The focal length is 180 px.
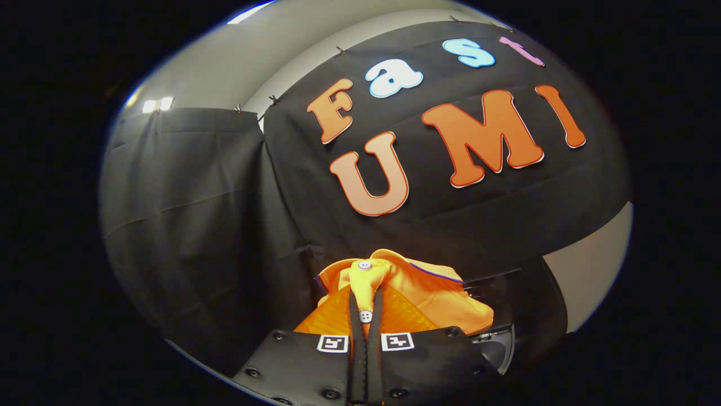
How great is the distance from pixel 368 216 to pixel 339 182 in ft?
0.73

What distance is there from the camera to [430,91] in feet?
1.81

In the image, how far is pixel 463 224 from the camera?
2.002 feet

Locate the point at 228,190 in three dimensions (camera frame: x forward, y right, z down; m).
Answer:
(0.712, -0.664, -0.112)

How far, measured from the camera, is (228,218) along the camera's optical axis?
0.67 meters

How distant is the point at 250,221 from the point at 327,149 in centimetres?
54.8

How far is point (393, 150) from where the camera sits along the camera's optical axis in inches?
26.78

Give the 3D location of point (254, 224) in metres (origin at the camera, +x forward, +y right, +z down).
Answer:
(0.780, -0.536, 0.079)

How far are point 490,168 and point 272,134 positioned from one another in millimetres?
1238

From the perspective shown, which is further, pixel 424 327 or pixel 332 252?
pixel 332 252

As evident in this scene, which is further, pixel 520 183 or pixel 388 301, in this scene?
pixel 520 183

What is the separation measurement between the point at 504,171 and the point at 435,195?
284 millimetres

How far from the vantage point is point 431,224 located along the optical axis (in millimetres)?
675

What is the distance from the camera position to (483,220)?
0.57 m

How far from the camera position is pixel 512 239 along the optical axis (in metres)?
0.52

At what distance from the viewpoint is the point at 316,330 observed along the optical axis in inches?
3.05

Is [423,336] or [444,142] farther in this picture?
[444,142]
